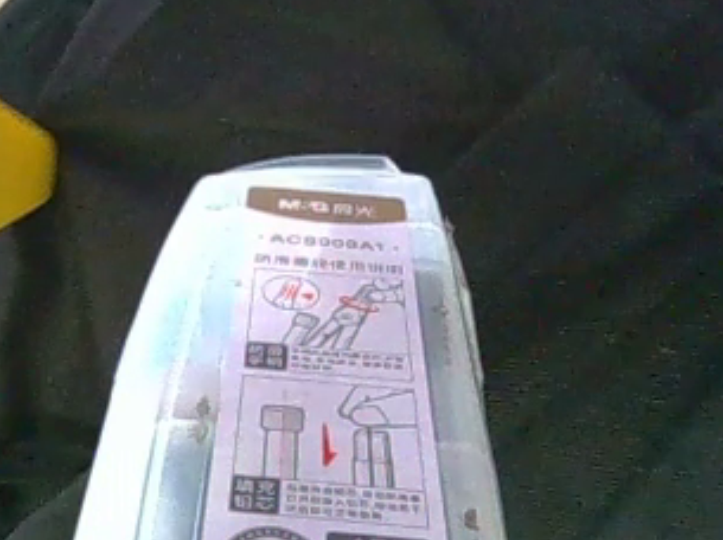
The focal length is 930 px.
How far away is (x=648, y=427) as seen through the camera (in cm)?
20.5

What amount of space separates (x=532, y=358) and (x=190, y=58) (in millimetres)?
134

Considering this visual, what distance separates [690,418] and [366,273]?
111 millimetres

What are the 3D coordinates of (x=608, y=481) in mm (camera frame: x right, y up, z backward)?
(53, -46, -204)

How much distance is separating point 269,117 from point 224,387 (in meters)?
0.177

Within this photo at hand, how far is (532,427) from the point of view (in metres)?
0.219

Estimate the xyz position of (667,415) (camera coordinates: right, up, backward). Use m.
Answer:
(0.066, -0.032, -0.204)

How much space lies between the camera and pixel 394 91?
25.6 cm

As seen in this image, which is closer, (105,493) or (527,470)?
(105,493)

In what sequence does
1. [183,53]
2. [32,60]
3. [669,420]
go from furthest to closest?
1. [32,60]
2. [183,53]
3. [669,420]

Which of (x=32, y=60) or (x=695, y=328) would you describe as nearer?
(x=695, y=328)

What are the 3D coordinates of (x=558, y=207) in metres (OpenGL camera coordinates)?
(0.045, 0.014, -0.220)

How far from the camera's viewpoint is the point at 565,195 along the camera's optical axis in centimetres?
22.0

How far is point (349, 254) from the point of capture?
12.4 cm

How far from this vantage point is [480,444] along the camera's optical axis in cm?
9.7

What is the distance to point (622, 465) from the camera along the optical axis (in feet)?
0.670

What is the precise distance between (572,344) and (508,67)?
0.252 ft

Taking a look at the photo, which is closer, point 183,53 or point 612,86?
point 612,86

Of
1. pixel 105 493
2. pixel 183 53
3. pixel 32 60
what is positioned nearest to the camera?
pixel 105 493

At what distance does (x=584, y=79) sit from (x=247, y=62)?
0.321ft

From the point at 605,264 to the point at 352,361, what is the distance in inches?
5.01

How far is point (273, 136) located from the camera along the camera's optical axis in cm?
26.3

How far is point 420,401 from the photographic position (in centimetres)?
10.1
